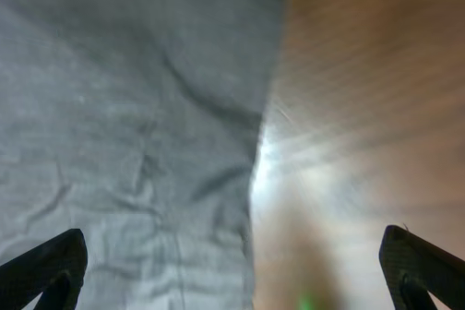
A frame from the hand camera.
remaining end effector advance to the grey cloth at 105,71: 2.8 in
the grey cloth at 105,71 horizontal side vs hand: Left
Aim at the grey cloth at 105,71 image vertical direction: Up
